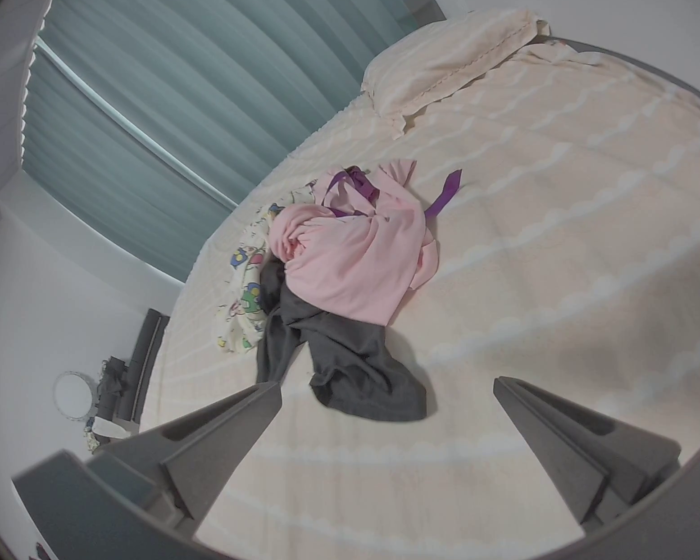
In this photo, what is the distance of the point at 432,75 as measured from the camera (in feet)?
1.149

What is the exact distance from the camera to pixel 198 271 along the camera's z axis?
4.057ft

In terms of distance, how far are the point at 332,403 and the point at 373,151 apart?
446mm

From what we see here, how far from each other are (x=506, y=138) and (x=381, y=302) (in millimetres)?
267

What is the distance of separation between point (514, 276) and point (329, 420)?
230 mm

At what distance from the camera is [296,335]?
1.050 feet

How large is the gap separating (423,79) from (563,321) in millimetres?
497

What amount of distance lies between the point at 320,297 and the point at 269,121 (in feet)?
4.832

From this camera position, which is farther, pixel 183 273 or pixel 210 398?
pixel 183 273

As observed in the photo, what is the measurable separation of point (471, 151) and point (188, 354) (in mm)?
939

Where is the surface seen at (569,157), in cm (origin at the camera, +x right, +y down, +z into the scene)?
(22.9, -13.0, 16.2)

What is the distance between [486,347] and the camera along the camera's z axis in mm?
160

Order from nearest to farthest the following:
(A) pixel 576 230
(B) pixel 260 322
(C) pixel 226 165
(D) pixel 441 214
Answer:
(A) pixel 576 230
(D) pixel 441 214
(B) pixel 260 322
(C) pixel 226 165

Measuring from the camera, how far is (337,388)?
22.8 centimetres

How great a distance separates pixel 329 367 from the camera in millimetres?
237

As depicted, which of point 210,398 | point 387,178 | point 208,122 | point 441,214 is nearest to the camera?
point 441,214

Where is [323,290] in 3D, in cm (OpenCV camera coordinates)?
(-2.9, 1.1, 25.7)

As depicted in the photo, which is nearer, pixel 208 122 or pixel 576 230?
pixel 576 230

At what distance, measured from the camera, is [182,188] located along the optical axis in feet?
5.243

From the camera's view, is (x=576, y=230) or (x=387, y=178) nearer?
(x=576, y=230)

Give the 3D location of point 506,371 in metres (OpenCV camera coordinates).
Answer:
(0.112, 0.069, 0.141)

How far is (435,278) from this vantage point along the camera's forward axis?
0.729 feet

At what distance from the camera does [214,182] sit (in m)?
1.578
